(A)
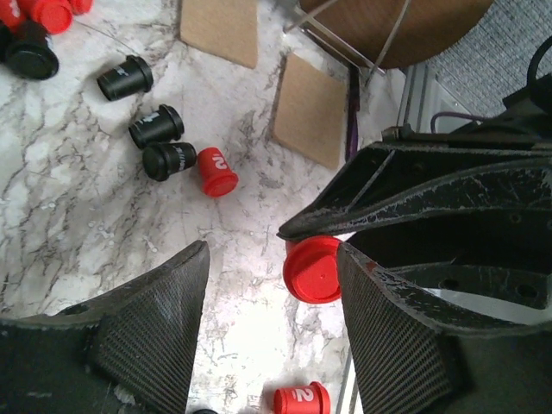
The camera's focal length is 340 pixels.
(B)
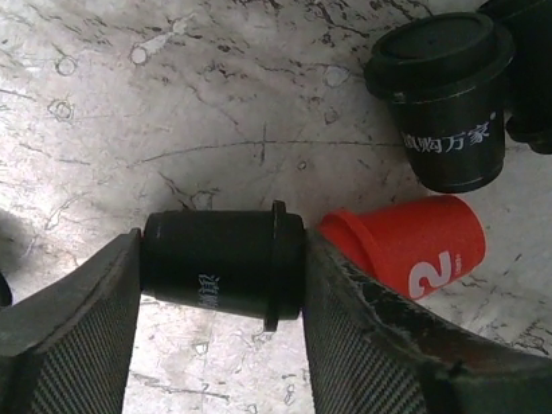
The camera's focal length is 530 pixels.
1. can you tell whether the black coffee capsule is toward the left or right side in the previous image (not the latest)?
left
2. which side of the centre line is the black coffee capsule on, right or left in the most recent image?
right
